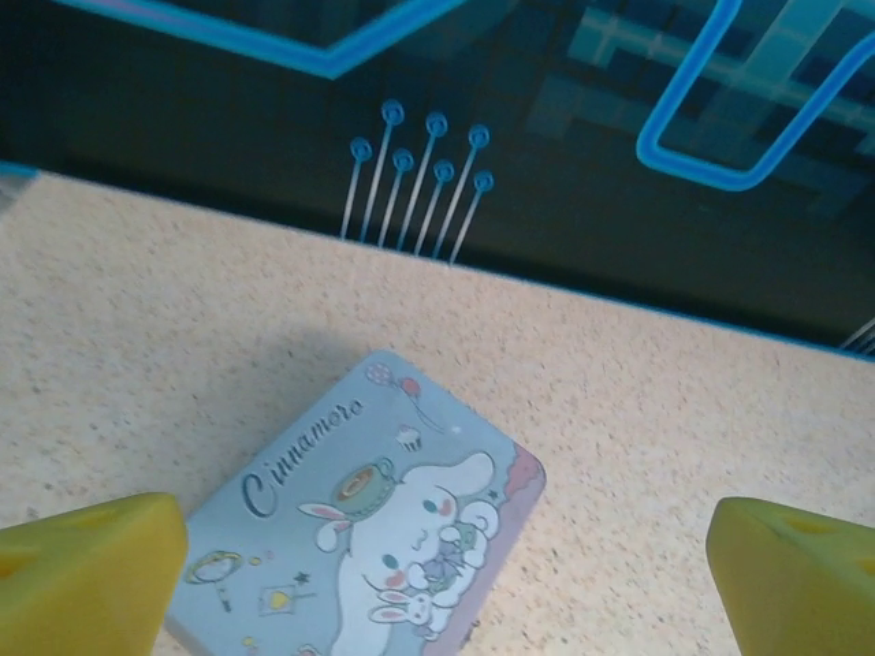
Shift needed to aim at the pale blue tin near 358,525, excluding any forward motion? left 1.6 inches / down 5.0 inches
Robot self-check: advance 7 inches in gripper direction; still short of the pale blue tin near 358,525? no
